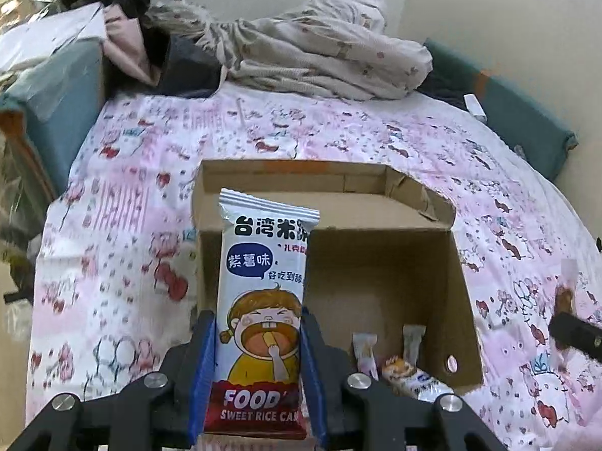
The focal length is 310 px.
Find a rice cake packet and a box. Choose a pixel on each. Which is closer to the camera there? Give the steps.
Rice cake packet: pixel (255, 399), depth ≈ 10.2 cm
Box: pixel (384, 268), depth ≈ 38.8 cm
Compare the depths: 10.2 < 38.8
Answer: rice cake packet
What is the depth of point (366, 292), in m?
0.373
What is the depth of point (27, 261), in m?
0.560
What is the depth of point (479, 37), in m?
0.893
